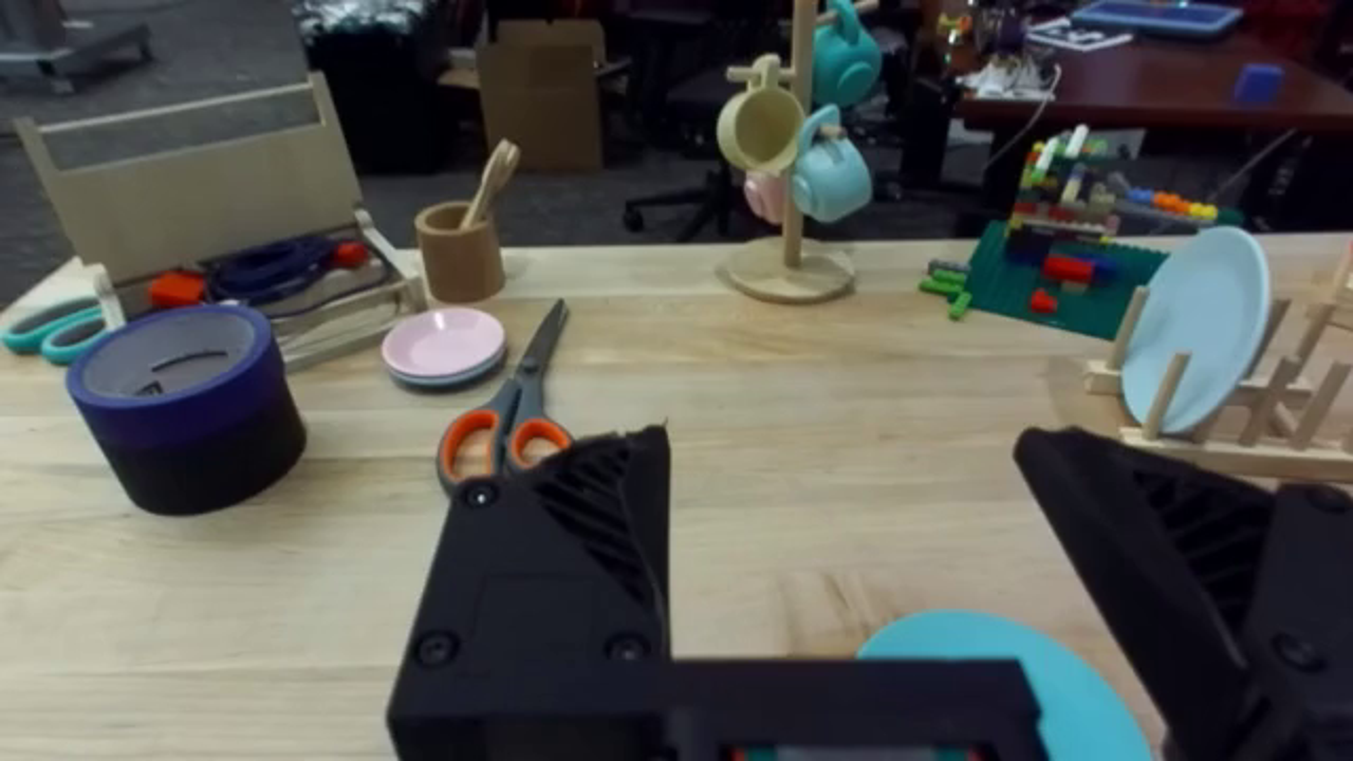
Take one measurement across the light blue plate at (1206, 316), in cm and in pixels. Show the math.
True size ≈ 11.2 cm
Opposite edges: (1165, 432), (1231, 229)
Size in pixels = √((1231 − 1165)² + (432 − 229)²) = 213 px
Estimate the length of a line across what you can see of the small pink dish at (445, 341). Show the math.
True size ≈ 7.9 cm
Opposite edges: (382, 352), (503, 332)
Size in pixels = √((503 − 382)² + (352 − 332)²) = 123 px
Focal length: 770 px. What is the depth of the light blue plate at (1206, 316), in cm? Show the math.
Depth = focal length × true size / size in pixels = 770 × 11.2 / 213 = 40.5 cm
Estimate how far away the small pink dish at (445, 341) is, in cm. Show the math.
Depth = focal length × true size / size in pixels = 770 × 7.9 / 123 = 49.5 cm
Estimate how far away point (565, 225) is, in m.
2.700
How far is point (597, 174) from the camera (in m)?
3.085
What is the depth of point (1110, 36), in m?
1.637
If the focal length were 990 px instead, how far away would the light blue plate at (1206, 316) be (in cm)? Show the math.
Depth = focal length × true size / size in pixels = 990 × 11.2 / 213 = 52.1 cm
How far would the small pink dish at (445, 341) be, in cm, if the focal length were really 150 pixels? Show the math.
Depth = focal length × true size / size in pixels = 150 × 7.9 / 123 = 9.6 cm
